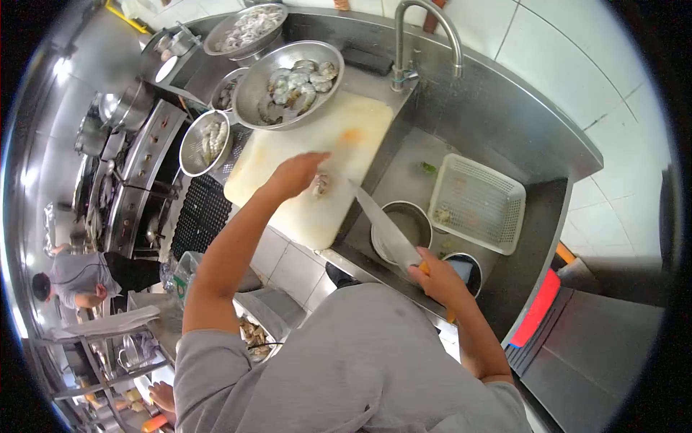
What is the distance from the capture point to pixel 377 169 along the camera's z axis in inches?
32.22

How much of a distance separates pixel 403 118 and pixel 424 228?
413mm

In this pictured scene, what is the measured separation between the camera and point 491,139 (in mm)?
603

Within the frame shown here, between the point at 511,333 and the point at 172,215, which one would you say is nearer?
the point at 511,333

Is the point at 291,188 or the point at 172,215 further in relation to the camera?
the point at 172,215

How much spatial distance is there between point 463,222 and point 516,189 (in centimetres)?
24.8

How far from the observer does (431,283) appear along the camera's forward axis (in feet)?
1.206

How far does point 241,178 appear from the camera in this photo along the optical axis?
546 millimetres

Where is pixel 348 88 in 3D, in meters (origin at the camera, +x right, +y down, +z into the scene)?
(0.025, -0.353, 0.526)

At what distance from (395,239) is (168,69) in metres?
1.420

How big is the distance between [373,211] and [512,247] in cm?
54.2

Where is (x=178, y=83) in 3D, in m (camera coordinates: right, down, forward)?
(-0.820, -0.694, 0.744)

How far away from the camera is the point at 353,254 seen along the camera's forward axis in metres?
0.723

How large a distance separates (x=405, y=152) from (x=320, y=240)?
0.498 metres

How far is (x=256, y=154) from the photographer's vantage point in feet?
1.759

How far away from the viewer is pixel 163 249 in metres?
1.646

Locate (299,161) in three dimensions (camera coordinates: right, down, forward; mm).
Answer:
(-73, -107, 401)

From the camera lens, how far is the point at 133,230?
49.70 inches

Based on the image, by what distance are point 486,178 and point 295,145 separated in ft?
2.186

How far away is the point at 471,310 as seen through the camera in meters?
0.323
